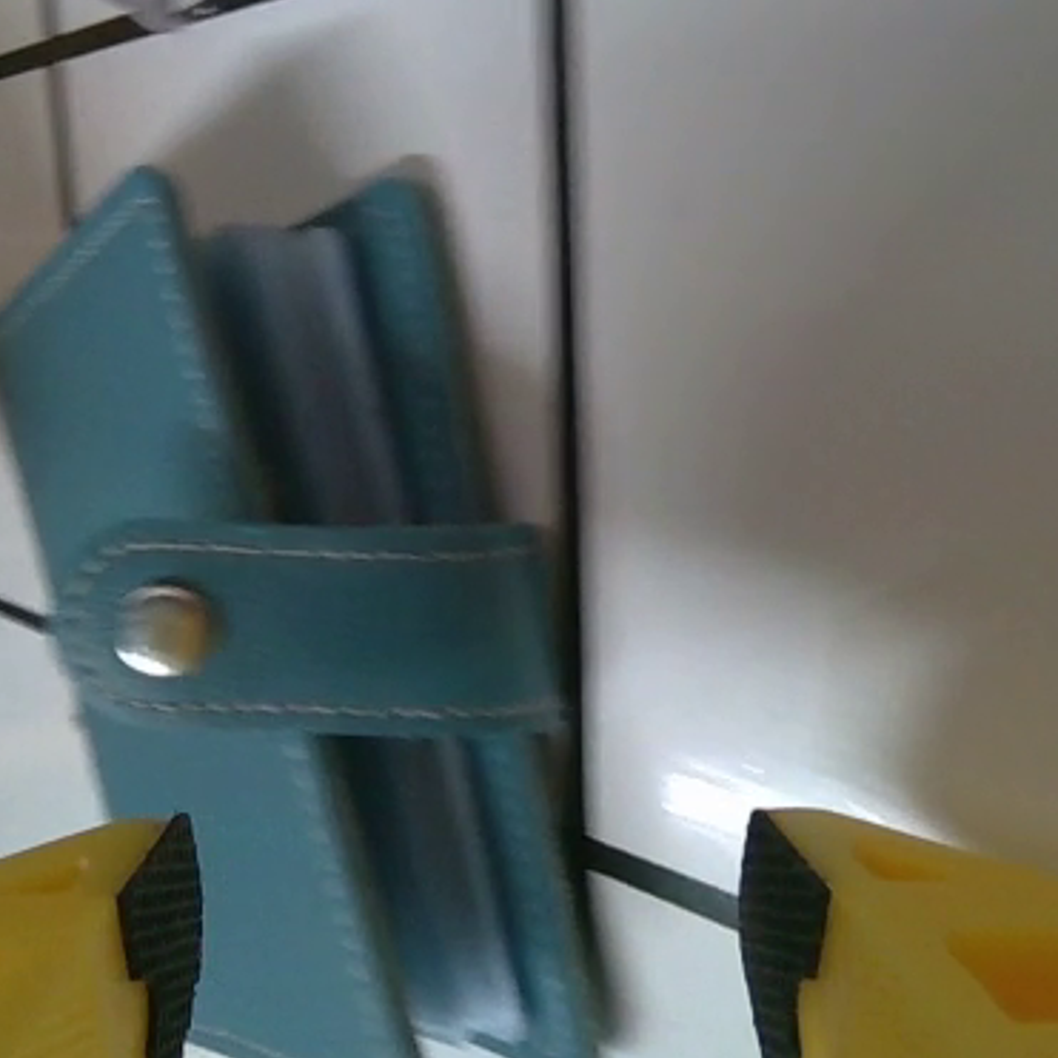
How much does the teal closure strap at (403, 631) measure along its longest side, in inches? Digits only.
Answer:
2.0
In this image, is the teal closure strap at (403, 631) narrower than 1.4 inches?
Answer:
yes
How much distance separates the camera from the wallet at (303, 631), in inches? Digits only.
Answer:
4.4
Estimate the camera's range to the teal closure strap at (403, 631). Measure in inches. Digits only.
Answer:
4.3
